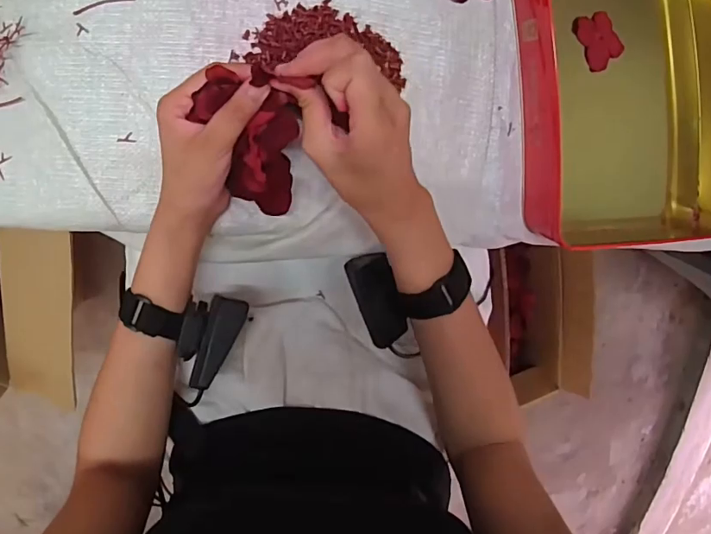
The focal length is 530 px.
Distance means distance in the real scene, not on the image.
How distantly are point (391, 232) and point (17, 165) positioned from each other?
0.969 ft

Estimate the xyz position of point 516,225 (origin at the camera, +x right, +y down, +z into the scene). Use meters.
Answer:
(0.145, -0.035, 0.458)

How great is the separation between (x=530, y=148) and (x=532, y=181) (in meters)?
0.027

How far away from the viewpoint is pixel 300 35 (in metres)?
0.366

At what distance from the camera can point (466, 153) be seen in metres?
0.425

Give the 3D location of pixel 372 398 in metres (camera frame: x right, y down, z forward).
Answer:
(0.018, 0.112, 0.451)

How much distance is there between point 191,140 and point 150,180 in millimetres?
75

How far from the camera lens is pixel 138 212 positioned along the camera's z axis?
0.385 m

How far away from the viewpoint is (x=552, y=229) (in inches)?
16.12

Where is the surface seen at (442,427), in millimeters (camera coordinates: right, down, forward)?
(76, 128, 419)

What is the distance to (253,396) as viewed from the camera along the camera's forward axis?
421 millimetres

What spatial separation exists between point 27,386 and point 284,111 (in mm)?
553

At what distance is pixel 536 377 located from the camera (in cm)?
94.2

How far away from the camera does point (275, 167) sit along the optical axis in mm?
346

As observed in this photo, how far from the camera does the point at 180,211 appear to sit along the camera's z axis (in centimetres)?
34.8

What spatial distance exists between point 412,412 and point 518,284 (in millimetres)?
527

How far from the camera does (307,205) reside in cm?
41.4
